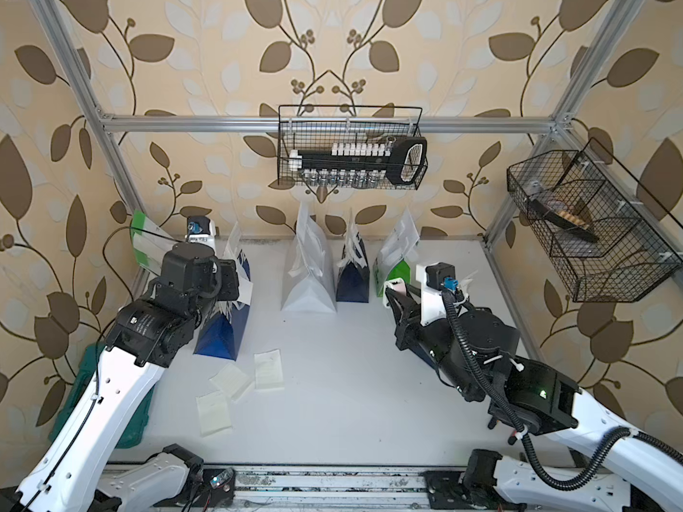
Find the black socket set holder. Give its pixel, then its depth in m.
(401, 160), 0.851 m
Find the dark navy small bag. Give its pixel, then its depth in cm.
(357, 249), 97.9 cm
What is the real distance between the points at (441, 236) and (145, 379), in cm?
111.0
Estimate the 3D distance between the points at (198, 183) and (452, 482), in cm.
102.0
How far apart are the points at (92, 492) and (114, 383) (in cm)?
12.4
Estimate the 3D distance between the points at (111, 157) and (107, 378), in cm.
79.8
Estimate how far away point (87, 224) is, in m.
0.92
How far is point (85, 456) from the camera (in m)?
0.38
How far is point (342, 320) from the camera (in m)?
1.02
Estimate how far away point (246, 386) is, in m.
0.90
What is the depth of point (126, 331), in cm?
43.5
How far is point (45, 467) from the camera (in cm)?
38.3
